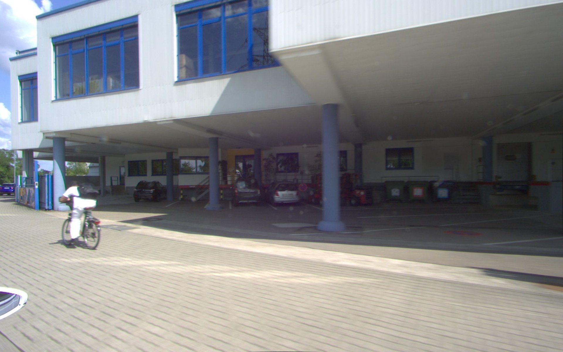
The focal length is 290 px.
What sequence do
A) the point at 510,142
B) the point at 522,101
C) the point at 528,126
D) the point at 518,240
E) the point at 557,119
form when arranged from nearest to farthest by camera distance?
the point at 518,240 < the point at 522,101 < the point at 557,119 < the point at 528,126 < the point at 510,142

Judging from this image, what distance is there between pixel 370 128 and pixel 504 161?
1110 centimetres

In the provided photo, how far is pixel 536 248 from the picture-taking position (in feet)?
21.8

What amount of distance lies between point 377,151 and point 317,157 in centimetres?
469

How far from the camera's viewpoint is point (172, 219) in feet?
41.3

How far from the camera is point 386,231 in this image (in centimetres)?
960

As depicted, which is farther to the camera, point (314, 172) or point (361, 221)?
point (314, 172)

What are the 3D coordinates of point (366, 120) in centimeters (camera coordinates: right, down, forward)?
(411, -285, 1399)

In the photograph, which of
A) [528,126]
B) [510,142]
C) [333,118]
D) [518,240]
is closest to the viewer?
[518,240]

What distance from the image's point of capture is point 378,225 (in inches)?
448

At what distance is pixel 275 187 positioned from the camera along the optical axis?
18380 mm

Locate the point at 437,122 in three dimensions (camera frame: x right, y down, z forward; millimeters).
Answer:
(7865, -2881, 14586)

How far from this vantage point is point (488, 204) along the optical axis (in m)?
17.0

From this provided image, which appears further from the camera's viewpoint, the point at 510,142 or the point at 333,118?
the point at 510,142

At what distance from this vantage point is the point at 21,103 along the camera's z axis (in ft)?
70.6

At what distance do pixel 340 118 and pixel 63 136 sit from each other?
50.9 ft

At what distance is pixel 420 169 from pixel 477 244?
1506 centimetres

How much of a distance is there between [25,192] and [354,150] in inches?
941

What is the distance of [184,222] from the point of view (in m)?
11.6

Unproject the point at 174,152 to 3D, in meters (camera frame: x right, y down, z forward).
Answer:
(-9.38, -2.46, 25.15)

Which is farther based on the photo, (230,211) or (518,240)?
(230,211)

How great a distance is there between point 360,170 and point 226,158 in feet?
39.8

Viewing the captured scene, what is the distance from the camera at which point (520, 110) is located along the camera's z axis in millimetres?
12248
